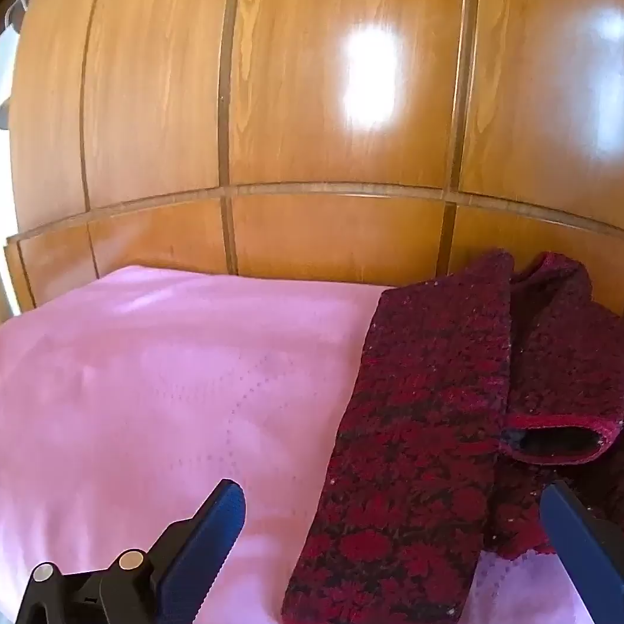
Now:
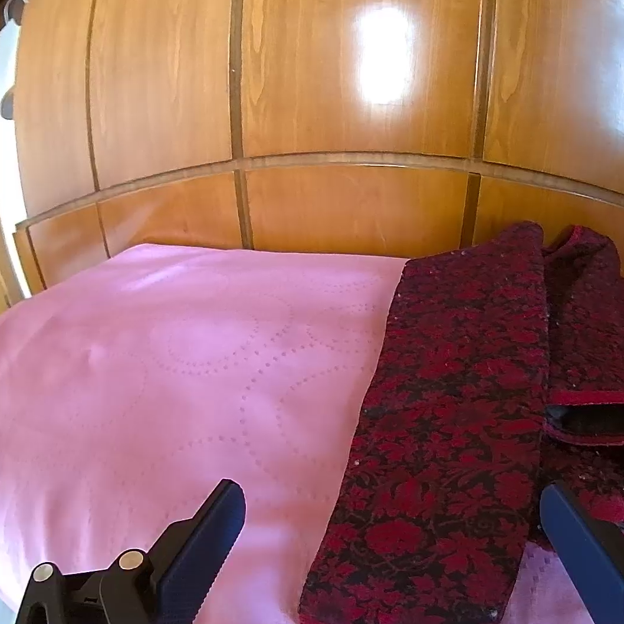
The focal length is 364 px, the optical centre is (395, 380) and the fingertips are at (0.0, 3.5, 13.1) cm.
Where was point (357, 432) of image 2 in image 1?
[333, 454]
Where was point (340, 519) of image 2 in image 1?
[317, 531]
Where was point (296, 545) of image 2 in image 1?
[278, 555]
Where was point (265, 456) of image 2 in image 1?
[249, 475]
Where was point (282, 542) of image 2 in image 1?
[266, 552]
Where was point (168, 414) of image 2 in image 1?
[159, 434]
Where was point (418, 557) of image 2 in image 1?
[384, 563]
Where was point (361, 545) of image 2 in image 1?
[336, 554]
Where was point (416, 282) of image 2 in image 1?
[390, 313]
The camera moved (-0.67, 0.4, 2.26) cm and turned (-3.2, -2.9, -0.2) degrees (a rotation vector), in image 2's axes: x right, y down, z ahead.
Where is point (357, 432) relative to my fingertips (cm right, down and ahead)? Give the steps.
Match in image 1: (333, 454)
Lens distortion: small
With the camera's turn undone = (333, 454) rotated by (3.2, 2.9, 0.2) degrees = (352, 432)
Disparity in x = 352 - 357 = -5 px, too small to triangulate
Depth by eye ≈ 21.9 cm
Right of the camera = (x - centre x) * depth / focal length = (357 - 395) * 21.9 / 364 = -2.3 cm
Down from the camera = (y - centre y) * depth / focal length = (432 - 380) * 21.9 / 364 = 3.1 cm
Offset = (right, down, depth) - fingertips = (-2.3, 3.1, 21.9) - (0.0, 3.5, 13.1) = (-2.3, -0.4, 8.8) cm
Between the fingers? no
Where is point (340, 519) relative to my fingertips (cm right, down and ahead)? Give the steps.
Match in image 1: (317, 531)
Lens distortion: too large to triangulate
Depth by eye ≈ 17.0 cm
Right of the camera ≈ -2.7 cm
Down from the camera ≈ 6.9 cm
Offset = (right, down, depth) - fingertips = (-2.7, 6.9, 17.0) - (0.0, 3.5, 13.1) = (-2.7, 3.4, 3.9) cm
Between the fingers? no
